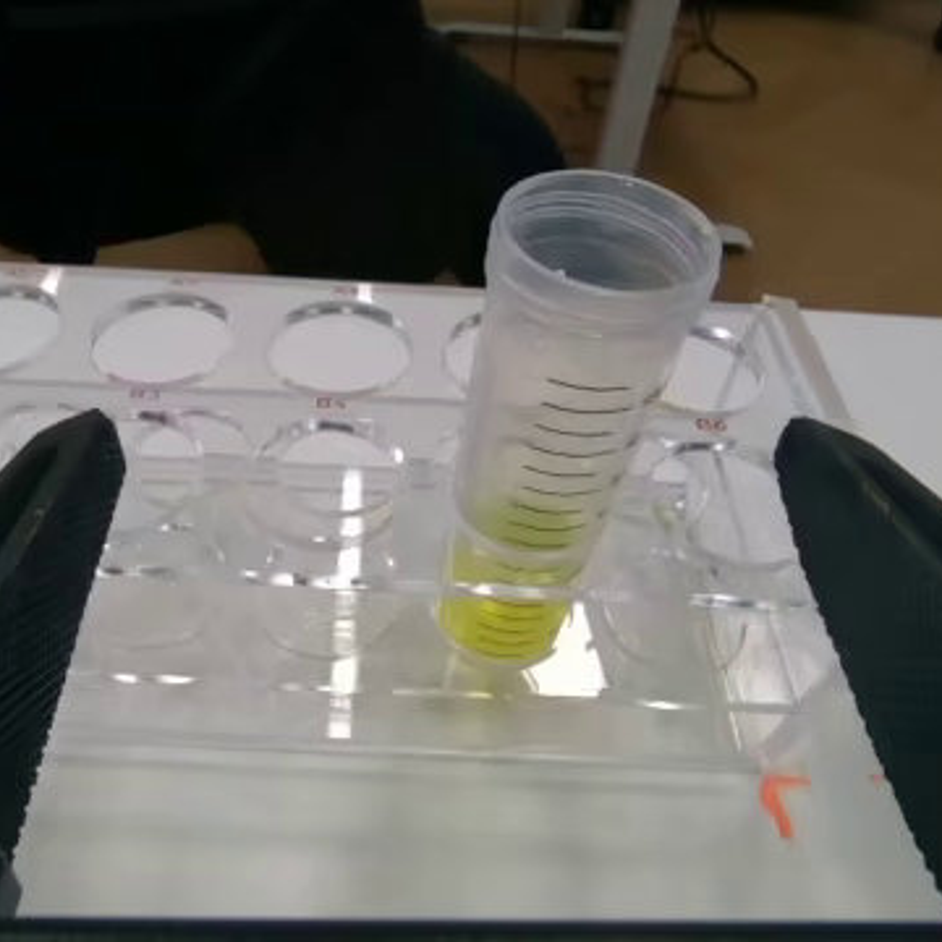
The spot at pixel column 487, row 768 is 0.0 cm above the table.
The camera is 18.5 cm above the table.
